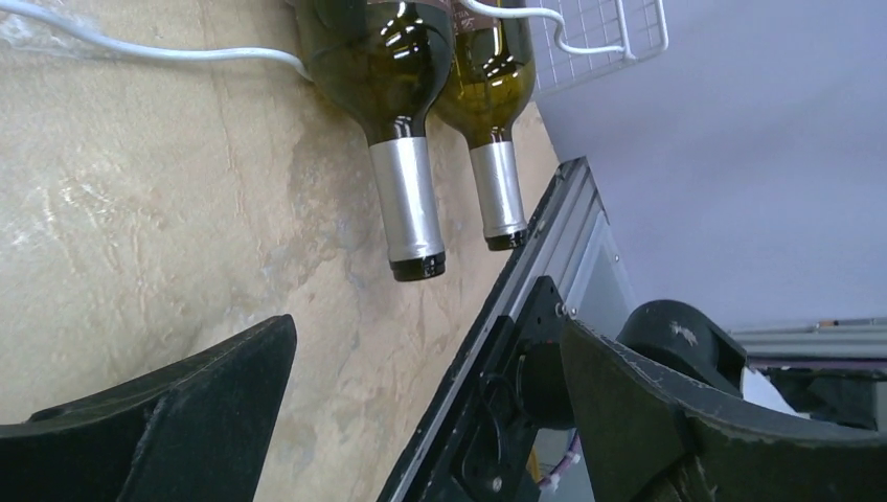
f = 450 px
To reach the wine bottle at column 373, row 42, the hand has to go left.
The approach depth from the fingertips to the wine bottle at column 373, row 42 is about 116 mm.
